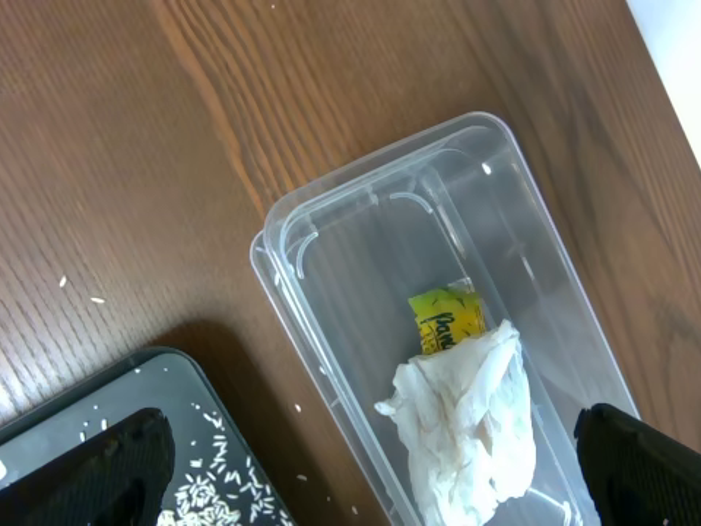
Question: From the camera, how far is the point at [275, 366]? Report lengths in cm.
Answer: 30.9

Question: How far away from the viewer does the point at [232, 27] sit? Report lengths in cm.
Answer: 31.2

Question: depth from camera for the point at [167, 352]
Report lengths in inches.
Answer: 11.4

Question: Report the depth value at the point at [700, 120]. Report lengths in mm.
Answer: 382

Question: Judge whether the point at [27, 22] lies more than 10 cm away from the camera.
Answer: yes

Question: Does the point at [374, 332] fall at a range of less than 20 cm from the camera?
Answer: no

